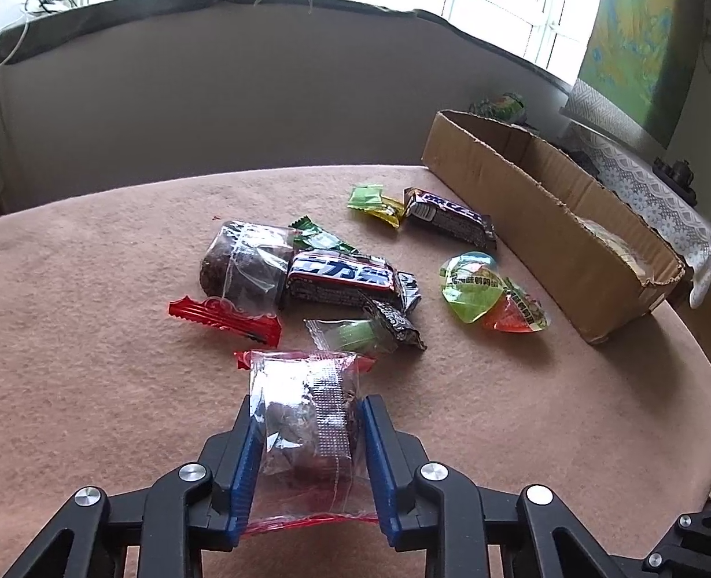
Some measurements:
Question: Tell me the depth offset from point [119, 74] to point [289, 165].
Answer: about 31.2 cm

Question: Tell me the depth offset from point [552, 496] to point [341, 528].
Answer: about 4.1 cm

Question: Tell me the depth offset from point [13, 381] to point [113, 173].
Answer: about 45.1 cm

Question: need distance point [113, 173] to point [119, 74]
Answer: about 20.4 cm

